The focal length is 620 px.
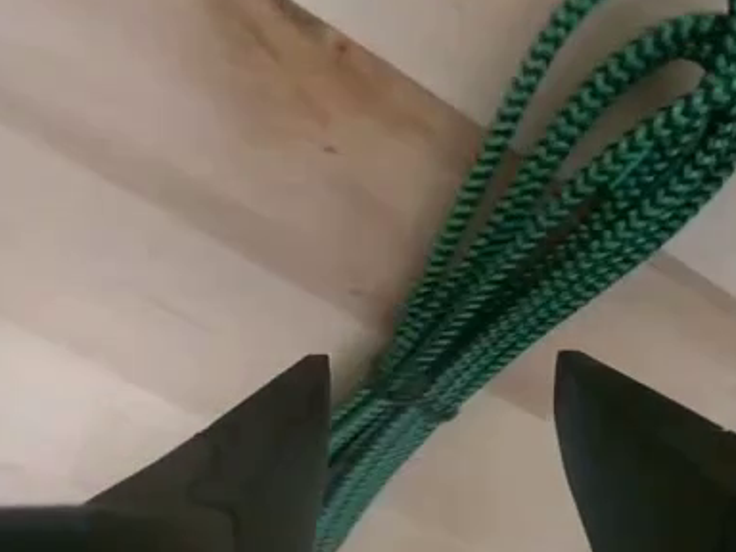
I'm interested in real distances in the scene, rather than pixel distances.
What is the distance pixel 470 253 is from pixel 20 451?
0.136 metres

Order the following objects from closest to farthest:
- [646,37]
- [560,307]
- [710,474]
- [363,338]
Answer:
1. [710,474]
2. [646,37]
3. [560,307]
4. [363,338]

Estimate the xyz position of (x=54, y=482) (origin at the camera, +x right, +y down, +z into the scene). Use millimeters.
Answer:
(-87, 57, 174)

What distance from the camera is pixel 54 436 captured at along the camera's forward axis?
0.162 meters

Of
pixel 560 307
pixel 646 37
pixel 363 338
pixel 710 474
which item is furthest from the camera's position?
pixel 363 338

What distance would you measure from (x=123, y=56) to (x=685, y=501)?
0.341 ft

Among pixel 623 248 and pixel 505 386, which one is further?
pixel 505 386

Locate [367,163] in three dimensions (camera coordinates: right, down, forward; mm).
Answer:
(0, -20, 108)

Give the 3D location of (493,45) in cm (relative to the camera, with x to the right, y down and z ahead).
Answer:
(1.9, -3.6, 9.4)

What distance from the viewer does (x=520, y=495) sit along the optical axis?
151mm

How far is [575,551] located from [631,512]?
94mm

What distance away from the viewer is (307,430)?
0.082 meters

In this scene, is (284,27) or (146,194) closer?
(284,27)

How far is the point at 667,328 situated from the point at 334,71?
0.260ft

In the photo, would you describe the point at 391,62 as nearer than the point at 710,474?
No

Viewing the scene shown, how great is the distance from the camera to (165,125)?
0.358 feet

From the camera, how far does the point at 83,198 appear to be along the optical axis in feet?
0.393

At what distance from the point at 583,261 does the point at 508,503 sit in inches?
3.07

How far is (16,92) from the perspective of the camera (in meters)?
0.109

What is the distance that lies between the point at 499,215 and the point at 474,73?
23 mm

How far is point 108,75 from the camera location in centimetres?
10.5

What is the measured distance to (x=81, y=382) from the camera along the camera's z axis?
149 mm

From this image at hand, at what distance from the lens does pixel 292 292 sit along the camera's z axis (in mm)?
126
